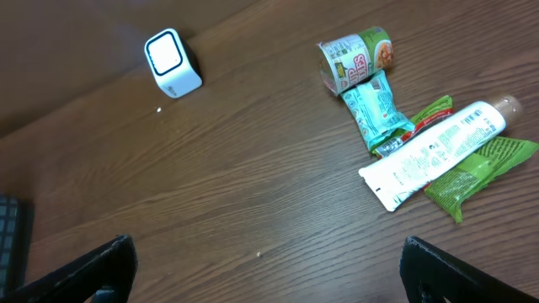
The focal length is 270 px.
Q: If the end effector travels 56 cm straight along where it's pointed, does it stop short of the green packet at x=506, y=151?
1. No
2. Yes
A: 1
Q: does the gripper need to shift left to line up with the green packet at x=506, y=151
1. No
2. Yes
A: 1
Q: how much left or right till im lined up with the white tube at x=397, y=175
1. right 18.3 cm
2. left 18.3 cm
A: 1
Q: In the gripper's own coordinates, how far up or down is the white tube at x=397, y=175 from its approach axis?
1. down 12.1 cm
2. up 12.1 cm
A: 1
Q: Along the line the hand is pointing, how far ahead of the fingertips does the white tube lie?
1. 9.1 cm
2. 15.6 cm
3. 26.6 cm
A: 3
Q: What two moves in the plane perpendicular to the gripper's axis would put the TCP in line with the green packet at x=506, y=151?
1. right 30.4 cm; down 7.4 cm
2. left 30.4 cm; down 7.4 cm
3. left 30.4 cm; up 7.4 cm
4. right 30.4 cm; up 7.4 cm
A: 1
